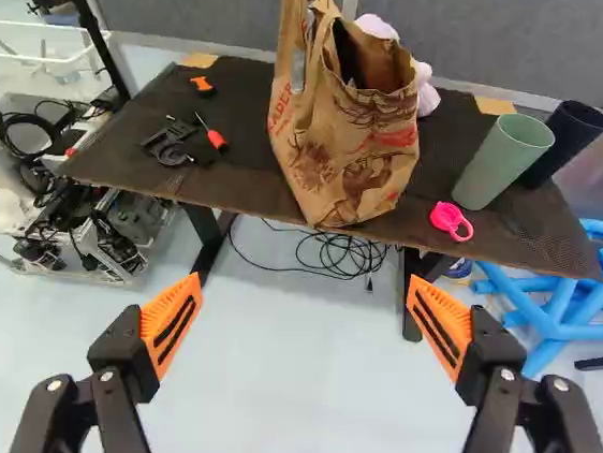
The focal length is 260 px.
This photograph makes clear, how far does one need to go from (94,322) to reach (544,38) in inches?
68.20

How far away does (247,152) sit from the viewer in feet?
1.955

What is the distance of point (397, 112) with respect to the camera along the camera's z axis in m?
0.314

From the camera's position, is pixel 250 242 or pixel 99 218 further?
pixel 250 242

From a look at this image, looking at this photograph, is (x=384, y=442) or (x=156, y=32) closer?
(x=384, y=442)

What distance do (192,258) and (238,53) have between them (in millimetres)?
837

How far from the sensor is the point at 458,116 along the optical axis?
2.398ft

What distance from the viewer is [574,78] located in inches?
29.30

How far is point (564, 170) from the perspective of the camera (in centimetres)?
97.0

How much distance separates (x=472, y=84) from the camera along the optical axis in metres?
0.812

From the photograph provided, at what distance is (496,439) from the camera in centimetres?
8.1

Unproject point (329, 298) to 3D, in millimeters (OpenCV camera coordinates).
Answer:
(119, 304, 1074)

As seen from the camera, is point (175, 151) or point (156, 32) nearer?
point (175, 151)

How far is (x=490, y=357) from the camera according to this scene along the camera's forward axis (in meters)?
0.111

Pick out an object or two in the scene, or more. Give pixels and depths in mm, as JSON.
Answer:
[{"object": "green cup", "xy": [505, 162], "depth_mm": 418}, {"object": "black cup", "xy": [570, 142], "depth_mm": 466}, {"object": "bag", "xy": [349, 159], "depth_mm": 404}, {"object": "dark table", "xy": [224, 184], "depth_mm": 537}]

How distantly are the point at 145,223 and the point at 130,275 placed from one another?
0.204 metres

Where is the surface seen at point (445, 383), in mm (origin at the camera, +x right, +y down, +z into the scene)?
(523, 570, 911)

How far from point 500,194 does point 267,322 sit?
2.802ft
